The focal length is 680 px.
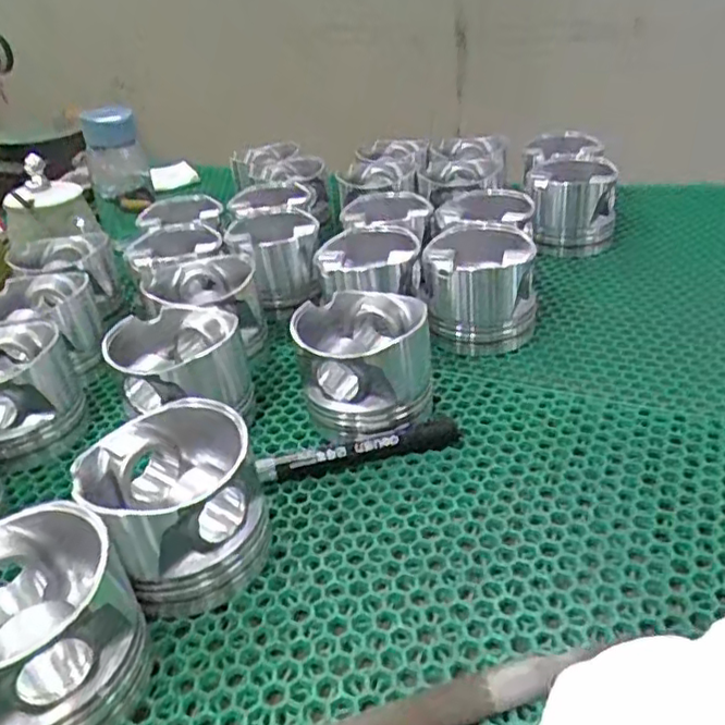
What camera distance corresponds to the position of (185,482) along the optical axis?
0.338 meters

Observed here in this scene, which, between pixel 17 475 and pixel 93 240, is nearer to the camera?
pixel 17 475

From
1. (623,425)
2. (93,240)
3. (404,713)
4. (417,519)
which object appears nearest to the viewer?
(404,713)

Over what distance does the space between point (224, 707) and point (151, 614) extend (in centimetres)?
6.6

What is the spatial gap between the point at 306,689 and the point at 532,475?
0.180m

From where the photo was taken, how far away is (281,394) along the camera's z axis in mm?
504

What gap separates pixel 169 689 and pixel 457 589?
145mm

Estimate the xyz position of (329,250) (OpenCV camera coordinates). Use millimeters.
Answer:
(-27, -91, 554)

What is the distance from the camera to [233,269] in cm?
54.7

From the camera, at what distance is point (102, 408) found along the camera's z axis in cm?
51.1

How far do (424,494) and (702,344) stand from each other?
265 mm

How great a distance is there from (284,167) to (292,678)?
24.27 inches

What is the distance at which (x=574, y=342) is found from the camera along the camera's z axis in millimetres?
538

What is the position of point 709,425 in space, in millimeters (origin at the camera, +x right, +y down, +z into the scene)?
(218, 39, 427)

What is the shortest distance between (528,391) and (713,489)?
0.448 feet

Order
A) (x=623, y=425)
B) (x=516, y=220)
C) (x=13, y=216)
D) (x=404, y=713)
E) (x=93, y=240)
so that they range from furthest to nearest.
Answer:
(x=13, y=216), (x=93, y=240), (x=516, y=220), (x=623, y=425), (x=404, y=713)

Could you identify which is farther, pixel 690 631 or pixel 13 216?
pixel 13 216

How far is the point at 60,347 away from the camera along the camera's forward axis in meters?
0.463

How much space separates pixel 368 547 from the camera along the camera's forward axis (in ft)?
1.220

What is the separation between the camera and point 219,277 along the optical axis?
0.554 m

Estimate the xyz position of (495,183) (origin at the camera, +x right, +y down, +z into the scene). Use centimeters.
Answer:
(12.8, -17.1, 64.9)

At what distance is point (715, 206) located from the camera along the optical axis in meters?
0.726
